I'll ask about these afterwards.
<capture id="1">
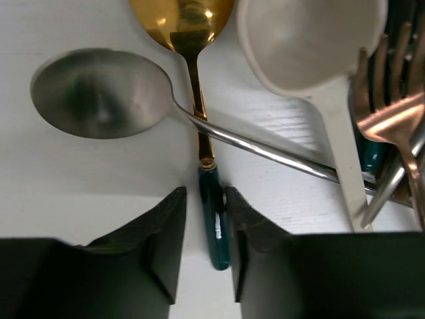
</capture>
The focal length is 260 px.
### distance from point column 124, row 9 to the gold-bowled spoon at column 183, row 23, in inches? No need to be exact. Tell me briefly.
About 1 inch.

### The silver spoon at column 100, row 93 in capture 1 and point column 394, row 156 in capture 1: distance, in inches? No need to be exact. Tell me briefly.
About 6 inches, straight-line.

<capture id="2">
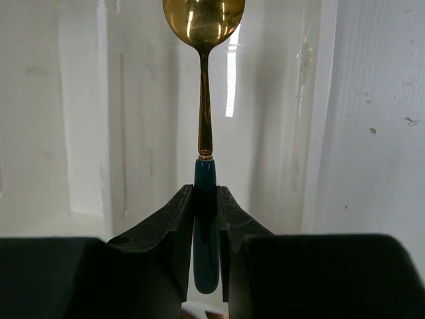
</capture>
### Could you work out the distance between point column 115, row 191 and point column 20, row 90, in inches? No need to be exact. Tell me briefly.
Roughly 6 inches.

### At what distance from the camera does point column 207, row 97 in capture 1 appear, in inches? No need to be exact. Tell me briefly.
Approximately 5 inches.

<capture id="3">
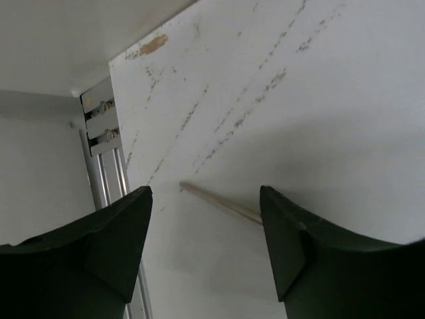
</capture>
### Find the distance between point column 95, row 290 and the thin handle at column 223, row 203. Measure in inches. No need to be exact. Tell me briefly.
It comes to 4 inches.

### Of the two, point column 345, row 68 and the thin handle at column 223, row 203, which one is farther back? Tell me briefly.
Farther: the thin handle at column 223, row 203

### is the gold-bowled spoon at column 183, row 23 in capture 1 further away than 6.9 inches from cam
nope

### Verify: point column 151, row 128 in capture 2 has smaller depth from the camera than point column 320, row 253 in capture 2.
nope

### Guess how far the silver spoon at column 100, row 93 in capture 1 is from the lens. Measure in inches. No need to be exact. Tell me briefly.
That's 4 inches.

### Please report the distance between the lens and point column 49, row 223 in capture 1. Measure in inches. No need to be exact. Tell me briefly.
It's 6 inches away.

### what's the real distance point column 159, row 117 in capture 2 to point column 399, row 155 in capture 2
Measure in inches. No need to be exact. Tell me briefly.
8 inches

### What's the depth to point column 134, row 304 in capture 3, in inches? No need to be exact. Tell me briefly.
It's roughly 10 inches from the lens.

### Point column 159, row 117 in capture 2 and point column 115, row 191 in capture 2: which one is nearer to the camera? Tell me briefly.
That's point column 115, row 191 in capture 2.

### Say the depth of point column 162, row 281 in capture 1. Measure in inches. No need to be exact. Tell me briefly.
Somewhere near 3 inches.

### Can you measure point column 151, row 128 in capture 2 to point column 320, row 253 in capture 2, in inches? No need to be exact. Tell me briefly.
approx 8 inches

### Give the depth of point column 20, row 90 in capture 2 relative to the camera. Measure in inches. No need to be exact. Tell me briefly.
Looks like 10 inches.

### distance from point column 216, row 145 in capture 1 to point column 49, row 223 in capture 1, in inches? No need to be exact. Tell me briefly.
I'd say 5 inches.

